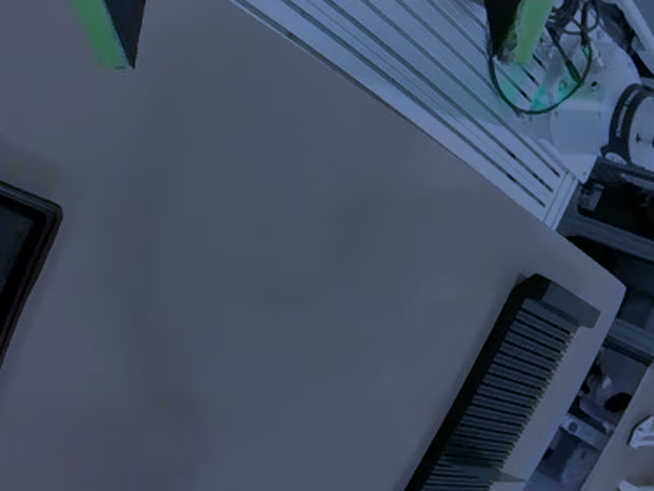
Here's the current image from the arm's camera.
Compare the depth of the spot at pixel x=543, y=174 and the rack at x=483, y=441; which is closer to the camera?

the rack at x=483, y=441

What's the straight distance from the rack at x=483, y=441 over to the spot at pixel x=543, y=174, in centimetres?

approx. 46.1 cm

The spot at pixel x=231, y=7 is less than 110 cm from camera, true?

yes

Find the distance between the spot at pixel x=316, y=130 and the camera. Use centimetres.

approx. 55.6 cm

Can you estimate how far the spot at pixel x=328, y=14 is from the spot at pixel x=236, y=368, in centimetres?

approx. 40.8 cm

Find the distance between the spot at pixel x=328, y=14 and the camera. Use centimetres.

approx. 69.0 cm

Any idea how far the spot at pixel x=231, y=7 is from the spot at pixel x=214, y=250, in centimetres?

approx. 20.6 cm

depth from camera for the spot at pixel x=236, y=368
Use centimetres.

approx. 59.0 cm

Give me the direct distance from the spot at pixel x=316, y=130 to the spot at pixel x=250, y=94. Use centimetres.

approx. 7.6 cm

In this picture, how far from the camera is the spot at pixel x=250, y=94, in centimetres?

approx. 50.7 cm

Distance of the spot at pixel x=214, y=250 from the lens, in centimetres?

approx. 53.6 cm

